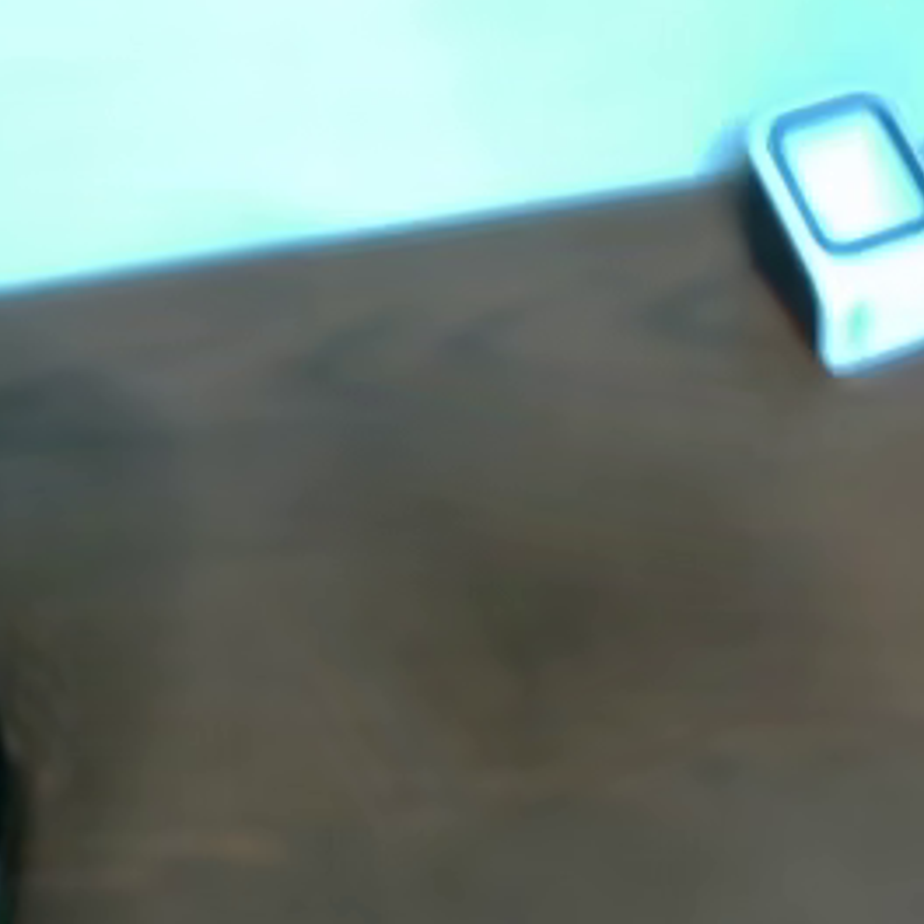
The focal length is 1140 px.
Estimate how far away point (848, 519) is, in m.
0.55
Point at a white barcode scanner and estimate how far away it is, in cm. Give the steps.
Position in the image: (862, 236)
Endpoints: (797, 110), (916, 348)
Span in the image = sqrt((916 - 797)^2 + (348 - 110)^2) = 266 px
Real span ≈ 14.0 cm
Depth = focal length * real span / span in the image = 1140 * 14.0 / 266 = 60.0 cm
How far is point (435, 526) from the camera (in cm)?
56.0
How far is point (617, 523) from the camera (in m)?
0.55
